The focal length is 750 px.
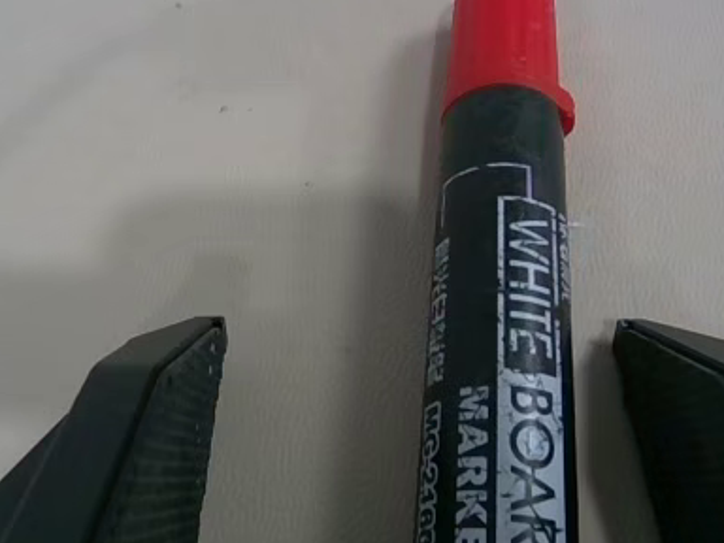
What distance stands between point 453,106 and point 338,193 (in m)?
0.024

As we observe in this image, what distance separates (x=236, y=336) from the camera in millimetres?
108

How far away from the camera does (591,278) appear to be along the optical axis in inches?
4.30

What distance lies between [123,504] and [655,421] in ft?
0.206

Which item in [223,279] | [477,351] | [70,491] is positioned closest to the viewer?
[70,491]

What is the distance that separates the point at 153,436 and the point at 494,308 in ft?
0.131

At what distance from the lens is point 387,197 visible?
11.8 centimetres

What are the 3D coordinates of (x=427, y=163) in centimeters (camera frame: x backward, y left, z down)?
(-12.1, -1.0, -1.7)

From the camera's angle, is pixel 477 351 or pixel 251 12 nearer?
pixel 477 351

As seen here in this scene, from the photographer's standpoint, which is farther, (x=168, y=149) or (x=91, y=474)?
(x=168, y=149)

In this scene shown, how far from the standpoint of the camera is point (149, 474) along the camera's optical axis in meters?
0.071

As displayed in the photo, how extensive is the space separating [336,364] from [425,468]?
26mm

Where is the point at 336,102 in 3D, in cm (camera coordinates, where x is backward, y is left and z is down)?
(-12.8, 0.4, -2.9)

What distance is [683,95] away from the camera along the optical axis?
4.80 inches

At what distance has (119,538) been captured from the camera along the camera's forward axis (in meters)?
0.064

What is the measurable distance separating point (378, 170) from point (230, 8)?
4.7 cm

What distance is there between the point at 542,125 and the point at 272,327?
1.86 inches

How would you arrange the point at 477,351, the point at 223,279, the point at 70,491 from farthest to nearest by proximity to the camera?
the point at 223,279, the point at 477,351, the point at 70,491

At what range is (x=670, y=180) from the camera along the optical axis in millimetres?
115

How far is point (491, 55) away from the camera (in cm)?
10.8

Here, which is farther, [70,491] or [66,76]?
[66,76]

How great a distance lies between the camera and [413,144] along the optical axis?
0.402ft

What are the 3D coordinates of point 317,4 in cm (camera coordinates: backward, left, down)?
(-13.8, 0.8, -4.9)
